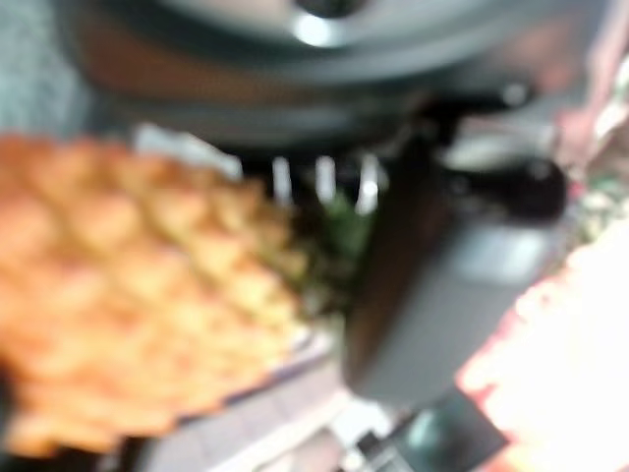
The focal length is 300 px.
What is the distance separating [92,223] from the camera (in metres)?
0.086

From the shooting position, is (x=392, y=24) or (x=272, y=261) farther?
(x=272, y=261)

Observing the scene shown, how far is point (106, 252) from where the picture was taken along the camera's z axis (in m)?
0.088

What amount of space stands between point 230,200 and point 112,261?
0.044 metres

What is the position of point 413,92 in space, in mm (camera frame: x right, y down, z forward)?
(29, -53, 103)

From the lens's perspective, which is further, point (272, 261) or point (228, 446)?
point (228, 446)

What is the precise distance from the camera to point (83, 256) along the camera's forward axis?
8.5 cm

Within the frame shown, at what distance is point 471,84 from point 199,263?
11.1cm

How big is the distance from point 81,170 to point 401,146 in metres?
0.108

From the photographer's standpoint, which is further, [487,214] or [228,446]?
[228,446]

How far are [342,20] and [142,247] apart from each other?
0.296 ft

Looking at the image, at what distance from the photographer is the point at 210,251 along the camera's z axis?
0.350 feet

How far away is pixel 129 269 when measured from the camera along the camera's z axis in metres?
0.091

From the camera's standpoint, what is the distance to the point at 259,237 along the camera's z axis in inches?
4.79

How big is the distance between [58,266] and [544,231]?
13.9 cm

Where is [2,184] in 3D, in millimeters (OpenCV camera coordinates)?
(-88, -17, 79)

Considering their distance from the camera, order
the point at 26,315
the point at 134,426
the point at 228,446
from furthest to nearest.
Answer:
the point at 228,446, the point at 134,426, the point at 26,315

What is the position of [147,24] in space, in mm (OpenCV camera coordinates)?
(-51, -63, 84)

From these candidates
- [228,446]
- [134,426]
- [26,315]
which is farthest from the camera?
[228,446]

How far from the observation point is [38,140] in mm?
88

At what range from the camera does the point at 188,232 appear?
0.102 meters

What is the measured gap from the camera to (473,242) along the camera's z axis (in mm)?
90

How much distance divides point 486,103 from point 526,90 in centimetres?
1.4
